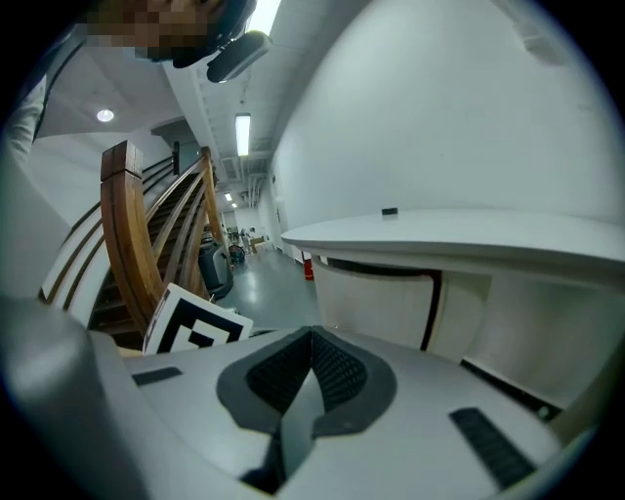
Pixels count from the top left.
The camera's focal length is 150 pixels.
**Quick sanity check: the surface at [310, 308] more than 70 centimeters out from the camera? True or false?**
true

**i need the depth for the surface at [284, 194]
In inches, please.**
about 96.5 inches

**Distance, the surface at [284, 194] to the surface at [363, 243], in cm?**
about 259.5 centimeters

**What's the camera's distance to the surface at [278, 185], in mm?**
about 2668 millimeters

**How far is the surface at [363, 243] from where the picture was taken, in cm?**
about 11.0 centimeters

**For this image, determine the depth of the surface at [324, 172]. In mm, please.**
about 1215 millimeters

